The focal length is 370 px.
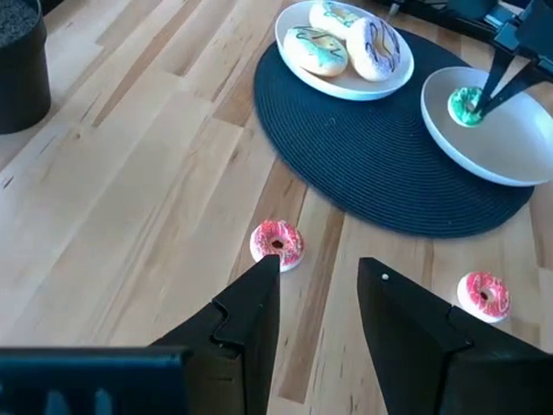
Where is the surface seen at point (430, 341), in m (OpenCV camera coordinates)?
(0.027, 0.024, 0.064)

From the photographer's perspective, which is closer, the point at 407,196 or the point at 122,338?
the point at 122,338

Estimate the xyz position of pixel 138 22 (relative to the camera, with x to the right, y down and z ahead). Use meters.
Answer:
(-0.177, -0.239, 0.489)

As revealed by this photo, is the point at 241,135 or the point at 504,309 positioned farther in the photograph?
the point at 241,135

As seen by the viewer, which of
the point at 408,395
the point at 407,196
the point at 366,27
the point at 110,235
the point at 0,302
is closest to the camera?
the point at 408,395

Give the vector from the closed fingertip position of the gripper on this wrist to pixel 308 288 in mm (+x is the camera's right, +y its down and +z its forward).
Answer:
(14, 53, 226)

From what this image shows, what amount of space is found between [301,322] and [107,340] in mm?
152

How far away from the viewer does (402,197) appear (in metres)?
0.408

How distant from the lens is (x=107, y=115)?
397 mm

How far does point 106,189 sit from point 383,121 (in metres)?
0.329

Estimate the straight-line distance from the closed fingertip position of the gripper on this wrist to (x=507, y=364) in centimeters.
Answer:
6.4

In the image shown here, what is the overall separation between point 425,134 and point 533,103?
0.575 feet

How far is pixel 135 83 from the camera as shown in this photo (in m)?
0.429

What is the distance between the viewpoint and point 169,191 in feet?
1.189

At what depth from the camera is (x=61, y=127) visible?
379 millimetres

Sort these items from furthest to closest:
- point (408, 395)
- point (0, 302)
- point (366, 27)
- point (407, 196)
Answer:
point (366, 27) > point (407, 196) > point (0, 302) > point (408, 395)

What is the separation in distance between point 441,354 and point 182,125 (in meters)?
0.389

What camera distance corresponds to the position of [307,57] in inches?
17.80

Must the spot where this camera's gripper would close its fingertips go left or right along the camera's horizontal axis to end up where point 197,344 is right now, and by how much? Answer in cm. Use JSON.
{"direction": "left", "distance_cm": 2.7}

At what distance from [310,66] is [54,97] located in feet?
0.930

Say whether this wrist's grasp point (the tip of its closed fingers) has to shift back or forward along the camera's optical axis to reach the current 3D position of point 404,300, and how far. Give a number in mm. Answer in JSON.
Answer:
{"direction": "back", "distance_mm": 32}

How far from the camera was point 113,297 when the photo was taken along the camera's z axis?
301 mm

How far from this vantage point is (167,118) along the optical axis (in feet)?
1.349

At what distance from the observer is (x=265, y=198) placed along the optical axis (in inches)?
14.89

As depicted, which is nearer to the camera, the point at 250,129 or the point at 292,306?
the point at 292,306

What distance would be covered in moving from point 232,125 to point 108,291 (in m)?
0.217

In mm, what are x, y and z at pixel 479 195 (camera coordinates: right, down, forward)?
(242, -14, 432)
